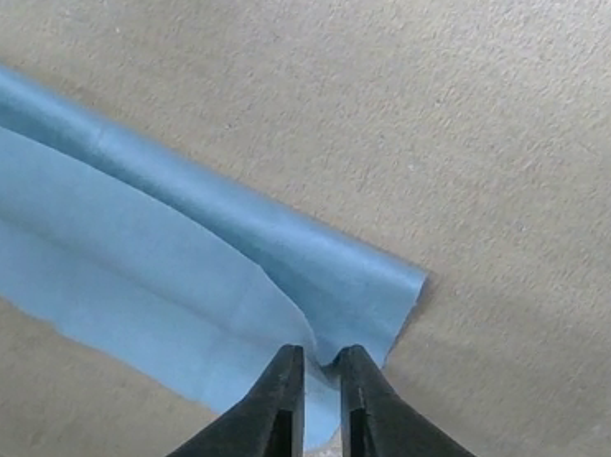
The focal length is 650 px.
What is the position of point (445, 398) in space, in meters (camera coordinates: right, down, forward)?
(0.038, 0.046, 0.169)

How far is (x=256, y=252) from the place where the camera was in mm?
168

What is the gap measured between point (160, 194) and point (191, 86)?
0.094 ft

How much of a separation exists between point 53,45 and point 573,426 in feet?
0.55

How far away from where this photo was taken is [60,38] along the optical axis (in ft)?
0.56

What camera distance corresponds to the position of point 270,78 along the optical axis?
0.16 meters

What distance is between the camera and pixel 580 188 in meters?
0.15

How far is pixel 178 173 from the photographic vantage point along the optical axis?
0.556 feet

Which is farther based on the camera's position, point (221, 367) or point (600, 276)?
point (221, 367)

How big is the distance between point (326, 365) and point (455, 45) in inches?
3.40

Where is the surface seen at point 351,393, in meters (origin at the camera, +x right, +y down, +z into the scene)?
(0.008, 0.029, 0.112)

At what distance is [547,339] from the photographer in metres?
0.16

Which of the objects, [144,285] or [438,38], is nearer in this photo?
[438,38]

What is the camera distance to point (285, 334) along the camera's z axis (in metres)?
0.17

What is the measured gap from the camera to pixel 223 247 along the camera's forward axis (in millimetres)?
167

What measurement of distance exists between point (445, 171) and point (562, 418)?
0.07 metres

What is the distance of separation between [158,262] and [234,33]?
0.199ft

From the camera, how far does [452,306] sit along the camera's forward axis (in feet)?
0.54

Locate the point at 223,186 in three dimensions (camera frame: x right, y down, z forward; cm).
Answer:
(-2.1, -1.0, 16.8)

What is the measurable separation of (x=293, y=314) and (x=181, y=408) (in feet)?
0.16
